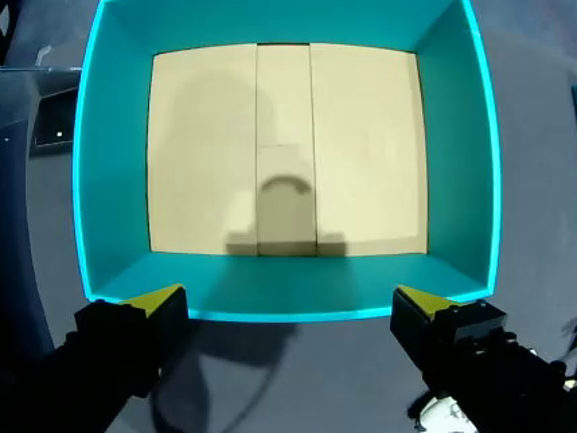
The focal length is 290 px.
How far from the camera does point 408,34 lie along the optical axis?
26.6 cm

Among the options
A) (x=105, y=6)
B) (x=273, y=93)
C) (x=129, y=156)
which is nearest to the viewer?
(x=105, y=6)

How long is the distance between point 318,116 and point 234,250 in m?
0.189

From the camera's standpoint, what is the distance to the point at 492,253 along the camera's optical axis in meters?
0.202

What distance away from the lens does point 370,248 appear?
0.338 metres

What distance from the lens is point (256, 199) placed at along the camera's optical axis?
0.333 meters

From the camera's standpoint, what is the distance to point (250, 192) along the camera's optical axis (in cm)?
33.3

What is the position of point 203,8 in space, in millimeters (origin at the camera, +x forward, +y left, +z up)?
(227, 92, 211)

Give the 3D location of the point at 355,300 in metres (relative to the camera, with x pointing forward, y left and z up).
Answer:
(0.223, -0.054, -0.070)

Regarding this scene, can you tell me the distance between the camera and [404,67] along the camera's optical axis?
311 mm

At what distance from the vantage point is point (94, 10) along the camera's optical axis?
302 millimetres

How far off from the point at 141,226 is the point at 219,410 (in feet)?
1.033

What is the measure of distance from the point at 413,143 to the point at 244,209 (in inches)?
8.83

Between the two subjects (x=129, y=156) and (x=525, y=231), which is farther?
(x=525, y=231)

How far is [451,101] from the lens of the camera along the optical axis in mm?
248

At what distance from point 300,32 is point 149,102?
8.32 inches

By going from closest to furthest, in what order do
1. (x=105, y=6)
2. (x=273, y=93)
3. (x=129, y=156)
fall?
(x=105, y=6) → (x=129, y=156) → (x=273, y=93)

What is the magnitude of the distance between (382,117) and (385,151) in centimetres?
4.2

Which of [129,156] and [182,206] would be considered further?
[182,206]

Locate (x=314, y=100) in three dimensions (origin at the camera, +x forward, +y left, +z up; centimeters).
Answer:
(31.8, -3.0, 13.8)

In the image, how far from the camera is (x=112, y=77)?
0.757 ft

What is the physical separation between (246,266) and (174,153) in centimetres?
16.4
